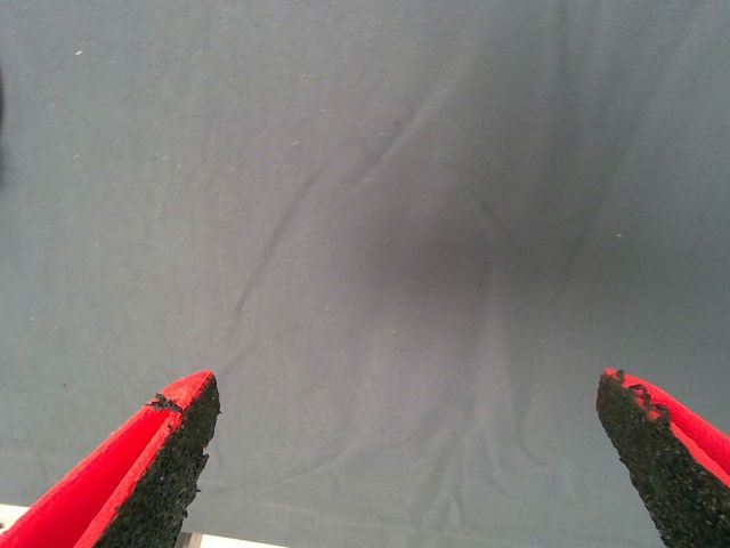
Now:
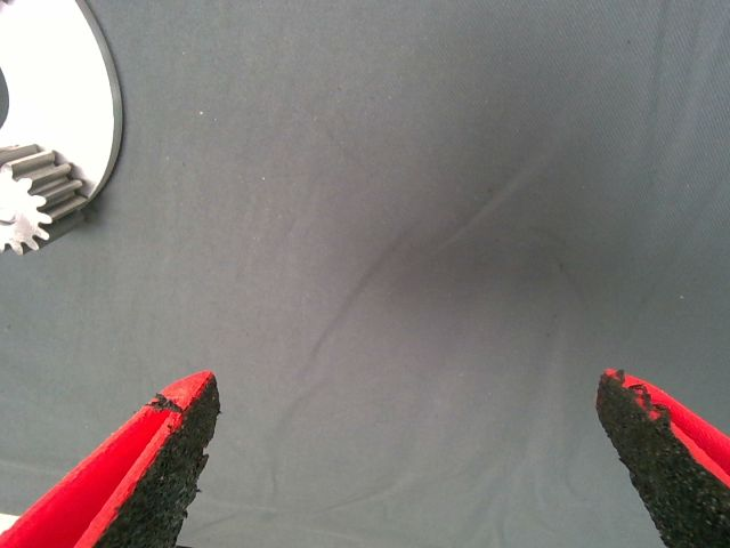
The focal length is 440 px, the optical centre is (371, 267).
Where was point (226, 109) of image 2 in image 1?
[105, 47]
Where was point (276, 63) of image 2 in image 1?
out of view
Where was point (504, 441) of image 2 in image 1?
[449, 402]
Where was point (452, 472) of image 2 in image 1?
[399, 438]
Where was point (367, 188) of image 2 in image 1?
[266, 129]
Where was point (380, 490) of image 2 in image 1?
[327, 459]
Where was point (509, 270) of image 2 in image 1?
[429, 212]
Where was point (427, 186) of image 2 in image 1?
[328, 123]
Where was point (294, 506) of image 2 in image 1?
[242, 479]
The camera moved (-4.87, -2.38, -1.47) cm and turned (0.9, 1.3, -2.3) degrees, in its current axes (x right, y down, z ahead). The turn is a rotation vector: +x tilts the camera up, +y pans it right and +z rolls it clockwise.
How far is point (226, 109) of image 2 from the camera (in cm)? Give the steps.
In image 1: (105, 47)
Lens distortion: small
With the camera's turn undone = (105, 47) rotated by (-0.9, -1.3, 2.3) degrees = (102, 42)
Shift in x = 102 − 226 = -124 px
Pixels from centre = 102 − 371 = -269 px
Depth = (focal length × move right − pixels from centre × move ahead) ÷ shift = (440 × (-4.87) − (-269) × (-1.47)) ÷ (-124) = (-2142.8 − 395.43) ÷ (-124) = -2538.23 ÷ (-124) = 20.5 cm
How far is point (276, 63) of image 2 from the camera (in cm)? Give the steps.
In image 1: out of view, so can't triangulate
Depth ≈ 19.3 cm
